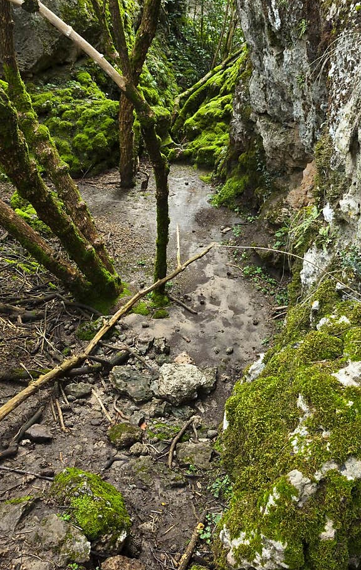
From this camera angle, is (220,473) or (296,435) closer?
(296,435)

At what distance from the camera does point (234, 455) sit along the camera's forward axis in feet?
10.4

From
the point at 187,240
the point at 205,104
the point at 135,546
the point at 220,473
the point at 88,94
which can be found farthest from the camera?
the point at 205,104

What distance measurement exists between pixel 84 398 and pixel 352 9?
4.95 m

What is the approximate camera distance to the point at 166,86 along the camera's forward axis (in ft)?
48.2

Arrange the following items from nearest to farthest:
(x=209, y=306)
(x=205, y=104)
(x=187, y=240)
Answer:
(x=209, y=306)
(x=187, y=240)
(x=205, y=104)

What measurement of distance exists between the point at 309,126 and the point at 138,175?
20.2 ft

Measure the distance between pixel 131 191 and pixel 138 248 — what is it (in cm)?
293

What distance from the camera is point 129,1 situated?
12.9m

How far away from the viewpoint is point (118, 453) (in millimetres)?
4051

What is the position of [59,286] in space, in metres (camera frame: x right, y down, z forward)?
(-1.89, 0.00, 6.18)

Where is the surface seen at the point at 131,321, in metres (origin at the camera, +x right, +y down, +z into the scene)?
(-0.72, 0.51, 5.95)

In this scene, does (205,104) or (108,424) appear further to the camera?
(205,104)

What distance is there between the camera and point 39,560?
2868mm

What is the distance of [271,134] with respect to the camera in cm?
735

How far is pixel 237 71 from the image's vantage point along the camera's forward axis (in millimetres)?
12540

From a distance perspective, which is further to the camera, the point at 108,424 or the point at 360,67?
the point at 108,424

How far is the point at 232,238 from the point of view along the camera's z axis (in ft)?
27.7

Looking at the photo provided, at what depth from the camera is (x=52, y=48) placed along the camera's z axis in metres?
10.3

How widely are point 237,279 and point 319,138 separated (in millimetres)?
3016

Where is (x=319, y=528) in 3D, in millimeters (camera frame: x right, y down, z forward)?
(715, 1243, 2252)

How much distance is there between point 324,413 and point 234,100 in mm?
9027

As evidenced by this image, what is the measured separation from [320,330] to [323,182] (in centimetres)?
187
